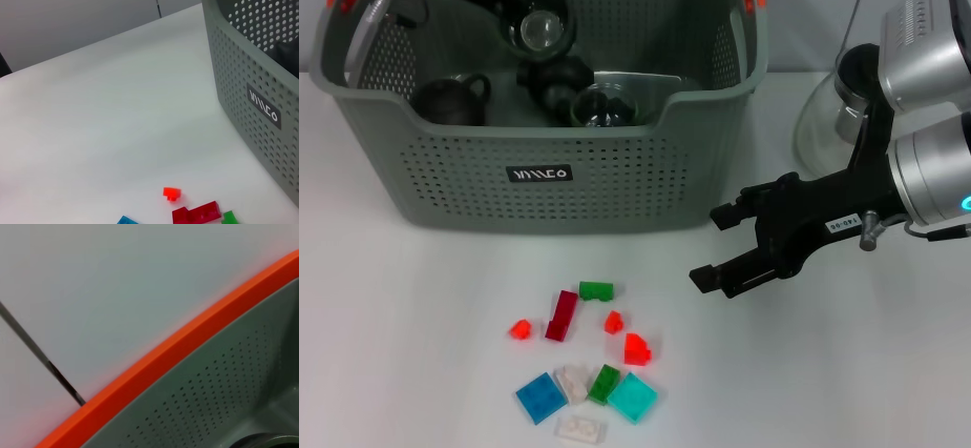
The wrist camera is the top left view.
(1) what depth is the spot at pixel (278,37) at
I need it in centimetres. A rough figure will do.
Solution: 48 centimeters.
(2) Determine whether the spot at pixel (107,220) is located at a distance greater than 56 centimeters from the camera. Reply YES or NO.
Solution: NO.
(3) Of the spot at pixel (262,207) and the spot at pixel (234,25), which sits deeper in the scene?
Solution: The spot at pixel (234,25).
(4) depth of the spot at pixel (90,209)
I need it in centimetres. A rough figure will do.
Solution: 40 centimeters.
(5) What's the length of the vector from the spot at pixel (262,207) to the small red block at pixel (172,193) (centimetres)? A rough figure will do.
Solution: 10 centimeters.
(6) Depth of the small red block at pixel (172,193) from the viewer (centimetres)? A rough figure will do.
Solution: 37 centimeters.
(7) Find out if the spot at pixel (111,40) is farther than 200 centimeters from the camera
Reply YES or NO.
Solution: NO.
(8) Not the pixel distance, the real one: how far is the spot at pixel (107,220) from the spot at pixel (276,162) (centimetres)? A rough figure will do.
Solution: 20 centimeters.
